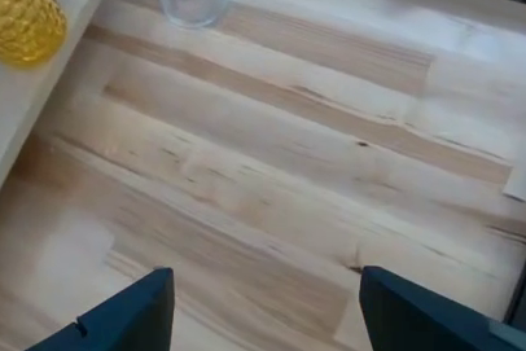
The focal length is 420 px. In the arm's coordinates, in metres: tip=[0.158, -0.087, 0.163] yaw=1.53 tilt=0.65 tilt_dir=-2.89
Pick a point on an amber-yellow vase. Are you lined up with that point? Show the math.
Amber-yellow vase: pixel (1, 12)
Spot straight below the gripper: (307, 308)
Gap right in the picture ≈ -0.174 m
Gap up in the picture ≈ 0.175 m
Picture right, in the arm's axes = (cos(yaw), sin(yaw)) = (cos(1.53), sin(1.53)) = (0.041, 0.999)
Picture up, in the arm's axes = (-sin(yaw), cos(yaw)) = (-0.999, 0.041)
Move = gap right × picture right + gap up × picture up = -0.174 × (0.041, 0.999) + 0.175 × (-0.999, 0.041) = (-0.182, -0.167) m
Goal = tip + move = (0.158, -0.087) + (-0.182, -0.167) = (-0.024, -0.254) m
Length of the move = √((-0.182)² + (-0.167)²) = 0.247 m
Lined up (within 0.02 m)? 0.247 ≥ 0.02, so no
